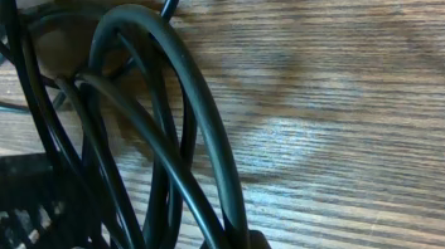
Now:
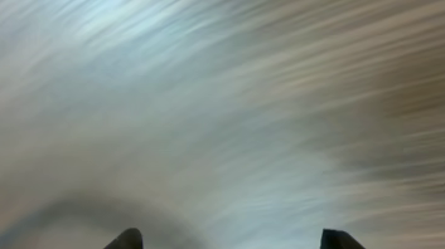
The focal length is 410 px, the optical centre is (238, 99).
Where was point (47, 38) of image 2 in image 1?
out of view
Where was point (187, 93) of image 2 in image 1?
out of view
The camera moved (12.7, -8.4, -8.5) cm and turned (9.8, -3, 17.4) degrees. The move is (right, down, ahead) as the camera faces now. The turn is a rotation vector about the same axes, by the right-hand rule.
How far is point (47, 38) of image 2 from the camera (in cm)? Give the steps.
In image 1: out of view, so can't triangulate
Depth by eye ≈ 14.2 cm
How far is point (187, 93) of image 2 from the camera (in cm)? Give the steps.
In image 1: out of view, so can't triangulate
Depth by eye ≈ 13.1 cm
